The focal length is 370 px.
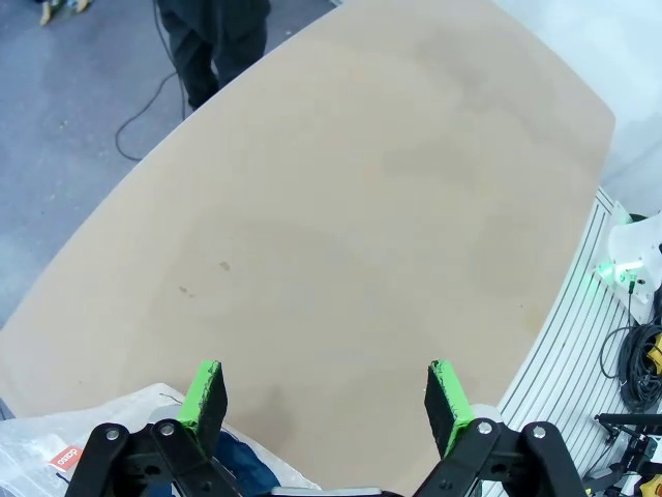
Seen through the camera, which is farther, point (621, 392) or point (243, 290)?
point (621, 392)

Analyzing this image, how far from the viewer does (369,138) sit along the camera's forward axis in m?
0.525

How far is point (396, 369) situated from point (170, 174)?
0.398 meters

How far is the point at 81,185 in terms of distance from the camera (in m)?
0.744

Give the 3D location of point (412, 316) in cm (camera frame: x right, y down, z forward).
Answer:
(9.8, 6.4, 48.7)

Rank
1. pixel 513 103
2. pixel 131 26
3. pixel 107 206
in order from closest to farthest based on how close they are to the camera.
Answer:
pixel 107 206
pixel 513 103
pixel 131 26

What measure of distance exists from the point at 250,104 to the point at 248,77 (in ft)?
0.173

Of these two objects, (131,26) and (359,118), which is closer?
(359,118)

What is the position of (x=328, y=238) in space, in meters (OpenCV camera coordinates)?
(-0.013, -0.039, 0.485)

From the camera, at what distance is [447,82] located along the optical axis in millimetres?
580

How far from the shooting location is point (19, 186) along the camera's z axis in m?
0.694

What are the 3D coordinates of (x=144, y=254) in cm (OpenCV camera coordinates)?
(-24.9, -1.8, 43.6)

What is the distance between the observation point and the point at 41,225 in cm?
69.9

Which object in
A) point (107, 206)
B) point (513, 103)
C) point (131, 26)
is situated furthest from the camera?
point (131, 26)

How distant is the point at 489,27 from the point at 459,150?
0.375 meters

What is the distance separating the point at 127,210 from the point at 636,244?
3.425 ft

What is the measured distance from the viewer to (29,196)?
70.0 cm

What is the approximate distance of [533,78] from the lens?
25.09 inches

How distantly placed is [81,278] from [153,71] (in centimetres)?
73.8

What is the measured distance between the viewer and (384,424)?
1.478ft

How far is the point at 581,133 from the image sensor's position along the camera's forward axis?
63.9 centimetres

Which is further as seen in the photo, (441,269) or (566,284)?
(566,284)

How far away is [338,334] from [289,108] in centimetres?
32.9
